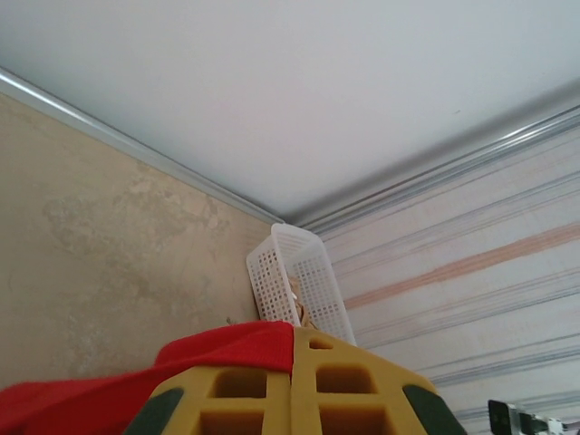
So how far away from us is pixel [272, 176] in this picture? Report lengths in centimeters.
92.3 cm

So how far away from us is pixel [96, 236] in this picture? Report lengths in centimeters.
47.6 cm

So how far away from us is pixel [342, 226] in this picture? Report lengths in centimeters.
102.8 cm

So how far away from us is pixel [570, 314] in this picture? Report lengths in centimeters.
71.8 cm

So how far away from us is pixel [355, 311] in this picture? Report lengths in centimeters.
93.6 cm

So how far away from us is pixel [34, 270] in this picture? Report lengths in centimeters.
39.1 cm

